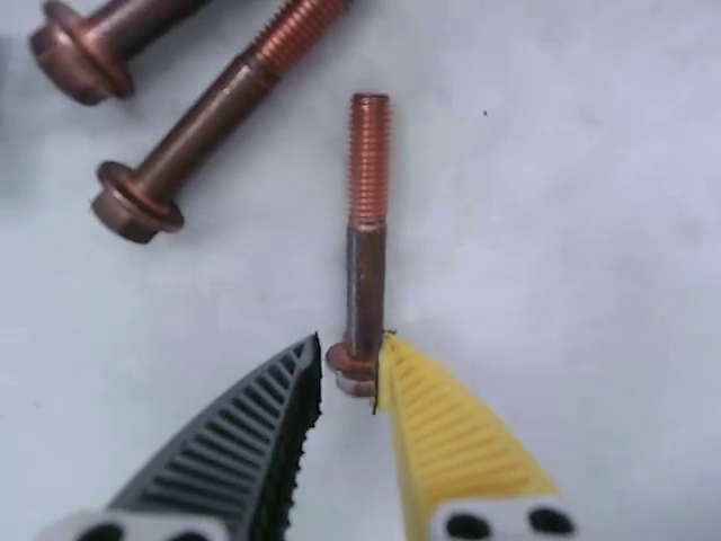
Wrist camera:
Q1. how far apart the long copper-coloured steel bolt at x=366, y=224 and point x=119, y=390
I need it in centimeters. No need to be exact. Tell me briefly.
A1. The straight-line distance between the long copper-coloured steel bolt at x=366, y=224 and point x=119, y=390 is 9 cm.

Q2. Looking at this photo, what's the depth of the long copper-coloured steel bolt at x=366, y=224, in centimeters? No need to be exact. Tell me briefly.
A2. The distance from the camera to the long copper-coloured steel bolt at x=366, y=224 is 12 cm.

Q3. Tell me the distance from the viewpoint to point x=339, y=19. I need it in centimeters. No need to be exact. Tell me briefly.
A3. Seen from the camera, point x=339, y=19 lies at a depth of 11 cm.

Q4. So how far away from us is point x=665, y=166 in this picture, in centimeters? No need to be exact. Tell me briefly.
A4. Point x=665, y=166 lies at roughly 13 cm from the camera.

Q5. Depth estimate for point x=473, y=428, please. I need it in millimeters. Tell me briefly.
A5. The distance from the camera to point x=473, y=428 is 97 mm.

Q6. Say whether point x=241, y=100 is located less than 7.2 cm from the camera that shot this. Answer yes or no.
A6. No.

